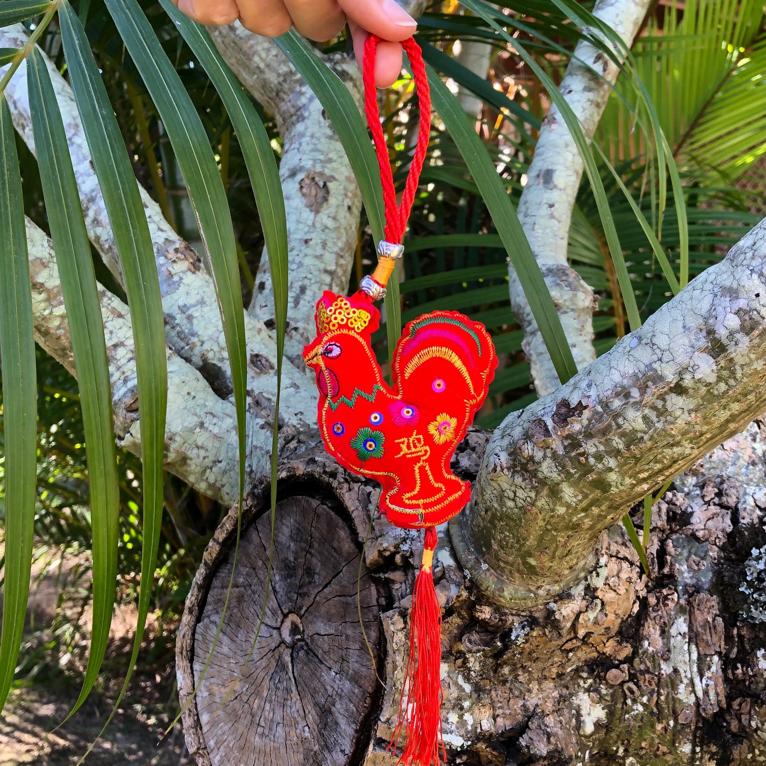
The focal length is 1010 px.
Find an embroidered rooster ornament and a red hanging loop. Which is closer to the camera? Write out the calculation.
Embroidered rooster ornament: pixel (404, 408), depth: about 42.5 cm
Red hanging loop: pixel (379, 140), depth: about 38.5 cm
Compare the depths: 38.5 < 42.5
Answer: red hanging loop
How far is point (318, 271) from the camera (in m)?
0.594
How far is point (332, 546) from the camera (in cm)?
46.6
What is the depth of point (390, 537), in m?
0.451
